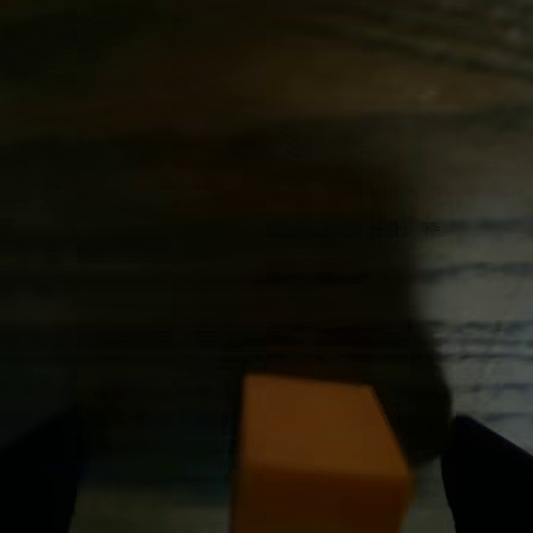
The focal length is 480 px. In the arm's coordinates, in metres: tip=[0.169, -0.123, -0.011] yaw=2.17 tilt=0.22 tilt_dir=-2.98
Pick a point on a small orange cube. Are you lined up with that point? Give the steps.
Small orange cube: at (320, 459)
Spot straight below the gripper: (256, 437)
Offset right in the image ~ 0.009 m
Offset up in the image ~ 0.015 m (as if seen from straight overhead; perspective puts the point's pixel below the landing spot)
Image right, in the arm's axes = (cos(yaw), sin(yaw)) = (cos(2.17), sin(2.17)) = (-0.564, 0.826)
Image up, in the arm's axes = (-sin(yaw), cos(yaw)) = (-0.826, -0.564)
Move = offset right * image right + offset up * image up = 0.009 * (-0.564, 0.826) + 0.015 * (-0.826, -0.564) = (-0.017, -0.001) m
Goal = tip + move = (0.169, -0.123) + (-0.017, -0.001) = (0.152, -0.124) m
Distance to move = sqrt((-0.017)**2 + (-0.001)**2) = 0.017 m
Lined up (within 0.02 m)? 0.017 < 0.02, so yes
